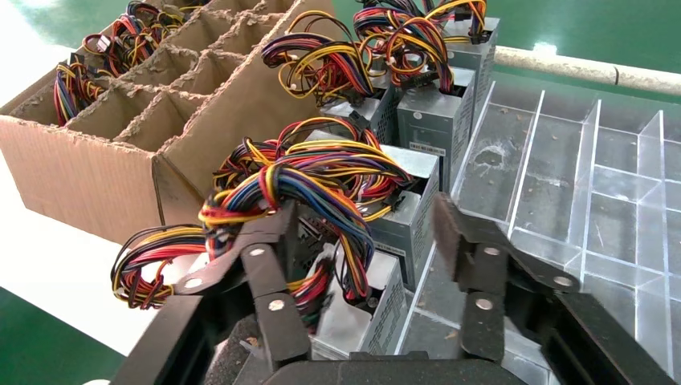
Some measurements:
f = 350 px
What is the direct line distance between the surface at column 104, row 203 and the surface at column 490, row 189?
0.504 metres

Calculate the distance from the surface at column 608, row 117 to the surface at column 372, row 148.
0.481 metres

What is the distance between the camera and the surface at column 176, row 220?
0.393 metres

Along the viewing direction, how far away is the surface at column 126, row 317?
0.490 metres

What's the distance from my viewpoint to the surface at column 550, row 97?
0.578 metres

